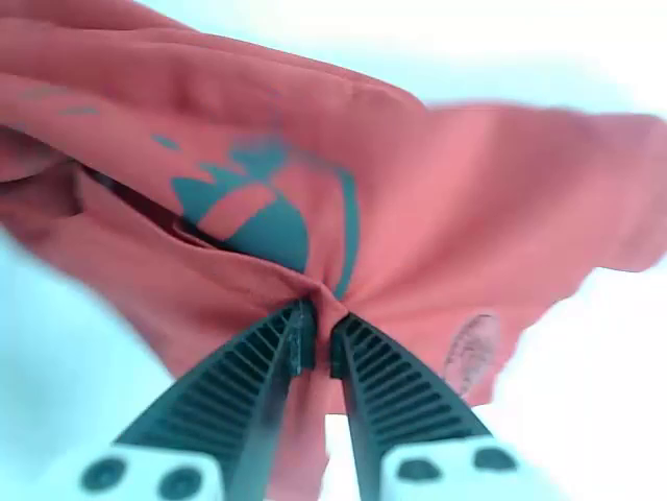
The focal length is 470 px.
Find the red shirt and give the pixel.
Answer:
(417, 209)

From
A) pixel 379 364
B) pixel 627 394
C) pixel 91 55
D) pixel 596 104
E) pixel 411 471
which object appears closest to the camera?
pixel 411 471

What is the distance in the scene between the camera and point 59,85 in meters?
0.153

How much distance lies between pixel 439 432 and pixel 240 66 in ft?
0.398

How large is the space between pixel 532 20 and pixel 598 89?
1.47 inches

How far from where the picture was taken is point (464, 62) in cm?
17.8

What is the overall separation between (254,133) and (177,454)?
0.349 ft

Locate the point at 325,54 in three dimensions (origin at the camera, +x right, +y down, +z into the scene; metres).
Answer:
(-0.007, -0.074, 0.177)

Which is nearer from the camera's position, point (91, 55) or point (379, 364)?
point (379, 364)

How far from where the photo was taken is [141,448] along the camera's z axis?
79 millimetres

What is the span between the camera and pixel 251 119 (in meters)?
0.154

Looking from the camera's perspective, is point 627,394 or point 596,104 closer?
point 596,104

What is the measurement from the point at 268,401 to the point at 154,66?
0.111 metres

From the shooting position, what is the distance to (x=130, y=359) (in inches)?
8.60

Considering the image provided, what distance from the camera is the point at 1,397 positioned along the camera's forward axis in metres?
0.225

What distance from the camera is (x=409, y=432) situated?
0.085 meters

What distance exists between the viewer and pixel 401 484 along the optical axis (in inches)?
2.82

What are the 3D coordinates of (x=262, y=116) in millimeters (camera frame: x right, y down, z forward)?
(-27, -44, 153)
